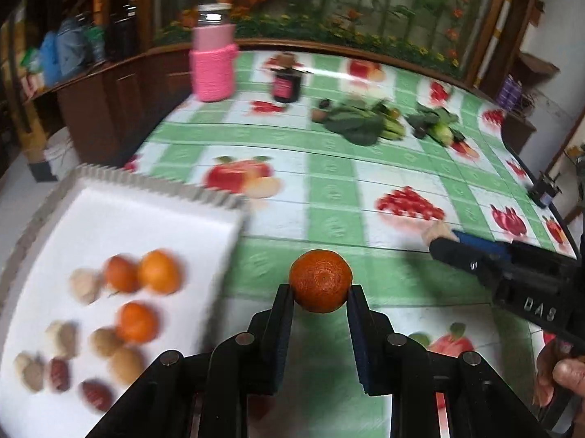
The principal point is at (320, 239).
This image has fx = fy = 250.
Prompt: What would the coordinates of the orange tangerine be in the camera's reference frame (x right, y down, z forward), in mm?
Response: (1, 22, 115)

